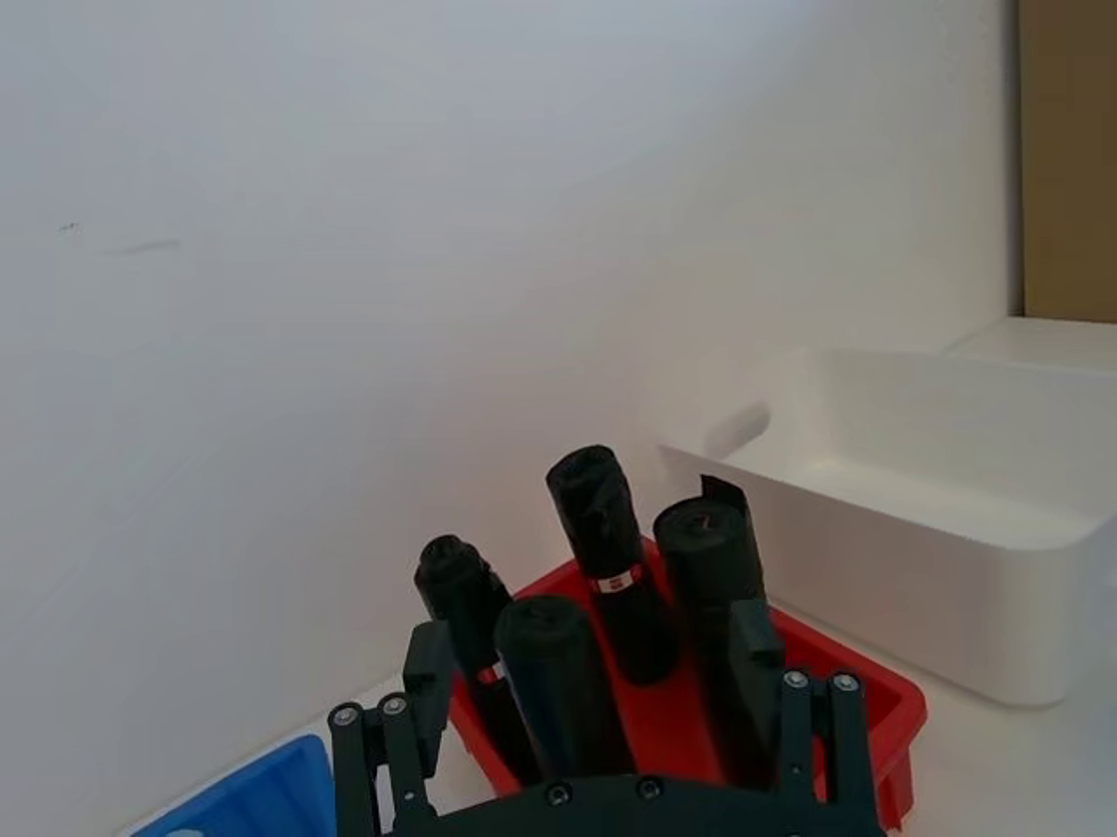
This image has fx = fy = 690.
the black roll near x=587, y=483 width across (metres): 0.036
